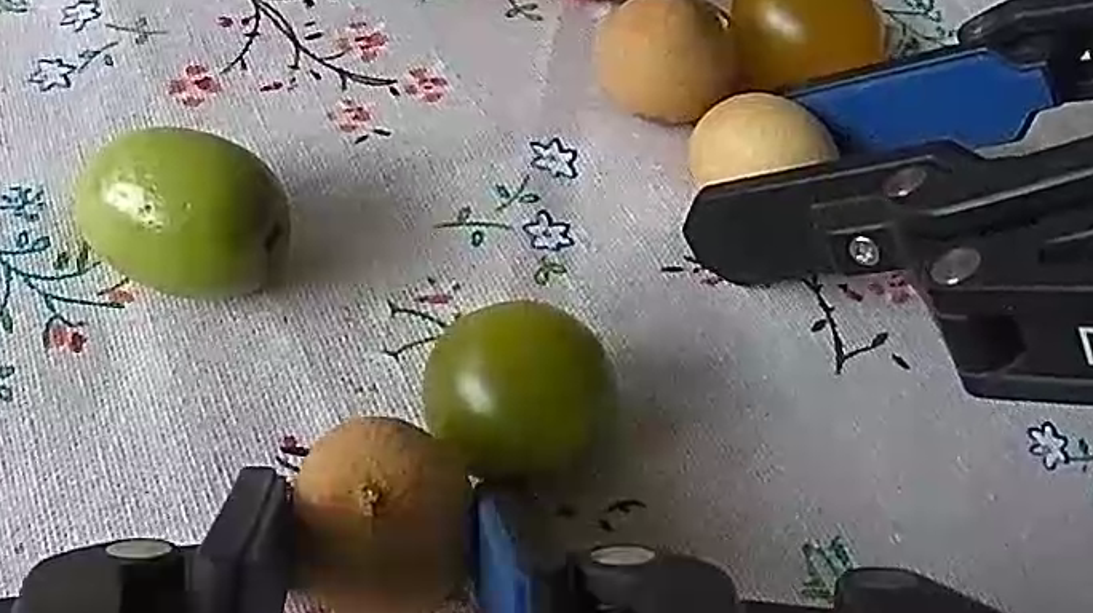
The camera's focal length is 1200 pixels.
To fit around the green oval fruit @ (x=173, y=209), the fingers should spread 1.4 inches.
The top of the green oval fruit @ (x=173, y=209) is 0.9 inches above the table.
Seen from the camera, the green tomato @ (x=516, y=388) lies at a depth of 6.2 inches.
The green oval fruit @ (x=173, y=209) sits 7.2 inches from the camera.
